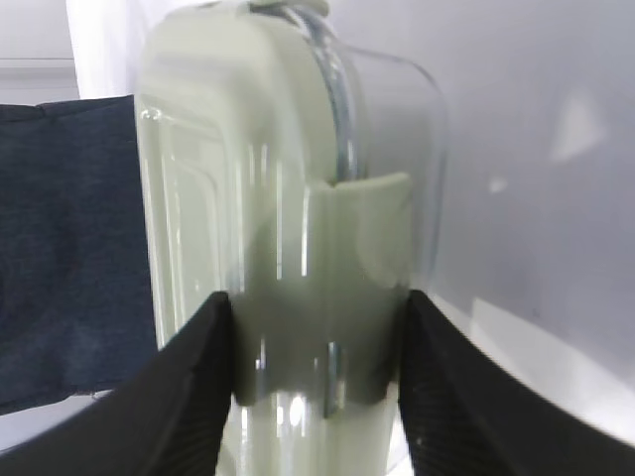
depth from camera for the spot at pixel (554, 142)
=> Around 4.1 in
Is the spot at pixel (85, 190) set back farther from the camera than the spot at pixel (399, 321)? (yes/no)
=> Yes
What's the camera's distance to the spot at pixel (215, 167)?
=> Around 4.3 in
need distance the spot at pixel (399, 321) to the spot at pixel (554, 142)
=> Around 2.0 in
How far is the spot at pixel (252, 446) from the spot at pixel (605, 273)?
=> Around 3.4 in
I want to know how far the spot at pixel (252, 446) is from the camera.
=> Around 4.4 in
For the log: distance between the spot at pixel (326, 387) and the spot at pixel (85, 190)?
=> Around 12.4 in
